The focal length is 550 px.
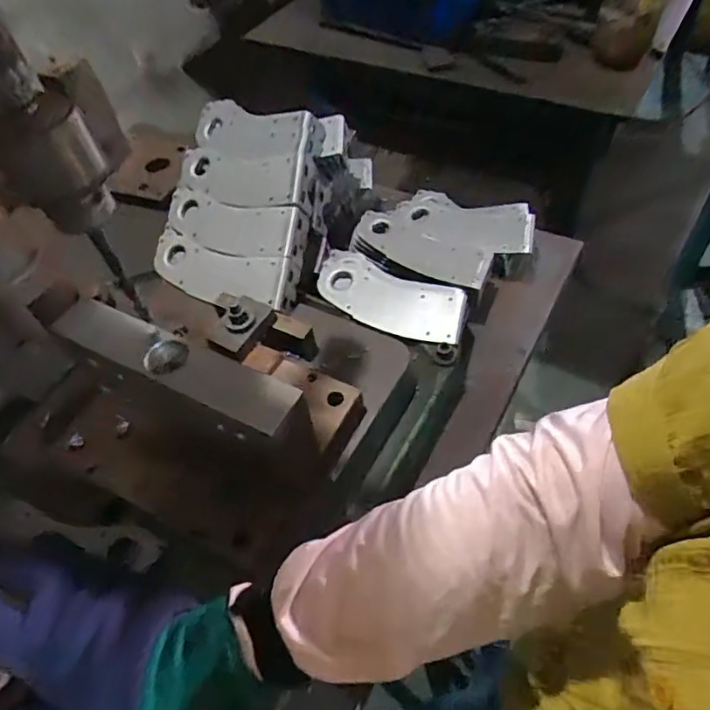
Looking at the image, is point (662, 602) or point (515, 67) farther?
point (515, 67)

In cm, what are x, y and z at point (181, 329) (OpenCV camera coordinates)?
(-17.3, -2.6, 55.1)

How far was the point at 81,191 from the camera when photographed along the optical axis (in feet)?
1.047

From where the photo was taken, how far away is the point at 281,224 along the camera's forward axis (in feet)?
1.988

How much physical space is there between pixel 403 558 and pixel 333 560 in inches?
1.63

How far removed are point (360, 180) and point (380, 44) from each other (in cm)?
56.1

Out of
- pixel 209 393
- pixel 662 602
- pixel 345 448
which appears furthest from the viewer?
pixel 345 448

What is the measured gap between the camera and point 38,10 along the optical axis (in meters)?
1.250

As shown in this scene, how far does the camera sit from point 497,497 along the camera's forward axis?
30.3 cm

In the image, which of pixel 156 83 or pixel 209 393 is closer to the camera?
pixel 209 393

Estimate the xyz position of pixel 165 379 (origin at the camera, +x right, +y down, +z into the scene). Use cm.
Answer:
(-13.6, 1.8, 39.8)

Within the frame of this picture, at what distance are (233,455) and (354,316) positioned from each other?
0.707 feet

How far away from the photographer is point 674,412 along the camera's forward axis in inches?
10.20

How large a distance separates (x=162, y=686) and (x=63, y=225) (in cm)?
26.9

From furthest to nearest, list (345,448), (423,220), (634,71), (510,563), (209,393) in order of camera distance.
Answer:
1. (634,71)
2. (423,220)
3. (345,448)
4. (209,393)
5. (510,563)

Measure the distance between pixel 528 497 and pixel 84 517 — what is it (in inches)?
14.08

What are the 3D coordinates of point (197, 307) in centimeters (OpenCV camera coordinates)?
(-17.3, -5.2, 60.8)

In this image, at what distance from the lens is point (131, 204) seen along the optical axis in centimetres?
84.9

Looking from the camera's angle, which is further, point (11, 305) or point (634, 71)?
point (634, 71)

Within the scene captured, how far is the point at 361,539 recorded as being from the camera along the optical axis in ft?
1.063

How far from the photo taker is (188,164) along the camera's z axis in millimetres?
692

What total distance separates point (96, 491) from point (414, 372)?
311mm

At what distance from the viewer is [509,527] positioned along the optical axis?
0.986 ft
